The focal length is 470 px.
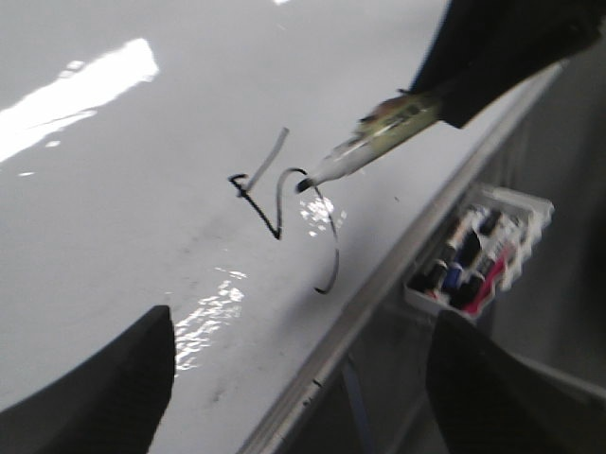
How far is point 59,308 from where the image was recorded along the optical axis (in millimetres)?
250

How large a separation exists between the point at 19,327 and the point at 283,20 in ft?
0.97

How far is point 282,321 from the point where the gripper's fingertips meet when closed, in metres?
0.19

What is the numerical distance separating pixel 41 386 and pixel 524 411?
0.24m

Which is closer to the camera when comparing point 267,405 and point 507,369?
point 507,369

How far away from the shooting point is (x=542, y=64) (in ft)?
0.70

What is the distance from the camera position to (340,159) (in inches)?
8.51

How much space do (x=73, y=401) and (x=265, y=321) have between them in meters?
0.23

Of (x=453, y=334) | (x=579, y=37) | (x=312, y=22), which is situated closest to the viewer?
(x=453, y=334)

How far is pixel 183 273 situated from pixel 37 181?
0.317ft

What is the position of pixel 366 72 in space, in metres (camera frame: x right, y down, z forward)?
(0.057, -0.122, 0.420)

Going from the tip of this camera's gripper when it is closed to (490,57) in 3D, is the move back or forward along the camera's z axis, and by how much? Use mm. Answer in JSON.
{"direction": "forward", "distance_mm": 91}

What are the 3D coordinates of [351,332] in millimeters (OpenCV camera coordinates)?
(33, 85, 319)

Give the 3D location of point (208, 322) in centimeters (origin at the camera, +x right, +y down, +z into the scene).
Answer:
(-5.7, 6.9, 28.3)

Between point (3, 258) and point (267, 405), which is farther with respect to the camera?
point (267, 405)

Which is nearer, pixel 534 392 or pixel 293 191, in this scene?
pixel 534 392

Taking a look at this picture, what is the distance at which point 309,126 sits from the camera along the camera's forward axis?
36.9cm

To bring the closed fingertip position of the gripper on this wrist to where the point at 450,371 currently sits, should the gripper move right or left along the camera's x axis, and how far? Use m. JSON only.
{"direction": "right", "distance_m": 0.032}

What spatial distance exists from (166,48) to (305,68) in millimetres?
113

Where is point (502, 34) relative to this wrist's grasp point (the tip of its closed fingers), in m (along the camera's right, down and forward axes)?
(0.085, -0.107, 0.084)

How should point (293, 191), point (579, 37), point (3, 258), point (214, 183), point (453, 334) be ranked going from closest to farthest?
point (453, 334) < point (579, 37) < point (3, 258) < point (214, 183) < point (293, 191)

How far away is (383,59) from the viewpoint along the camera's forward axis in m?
0.43

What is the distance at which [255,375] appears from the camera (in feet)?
0.93

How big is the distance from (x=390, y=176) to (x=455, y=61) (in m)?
0.17

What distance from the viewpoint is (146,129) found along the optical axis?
306 millimetres

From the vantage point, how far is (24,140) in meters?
0.27

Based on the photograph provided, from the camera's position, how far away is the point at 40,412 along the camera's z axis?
0.07m
